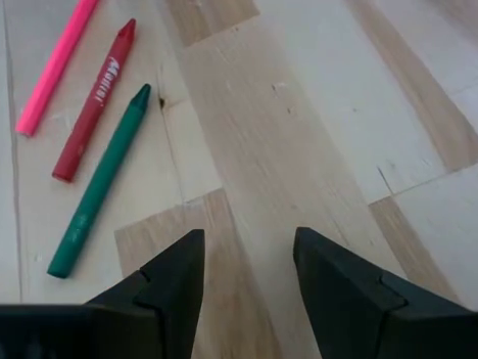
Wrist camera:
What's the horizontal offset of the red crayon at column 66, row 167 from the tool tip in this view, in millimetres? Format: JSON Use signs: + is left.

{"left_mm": 76}

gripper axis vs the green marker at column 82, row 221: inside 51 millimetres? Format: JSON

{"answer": false}

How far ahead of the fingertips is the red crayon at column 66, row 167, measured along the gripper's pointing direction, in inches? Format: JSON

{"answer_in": 1.5}

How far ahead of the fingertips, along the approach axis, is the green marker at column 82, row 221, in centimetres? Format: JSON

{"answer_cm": 2.0}

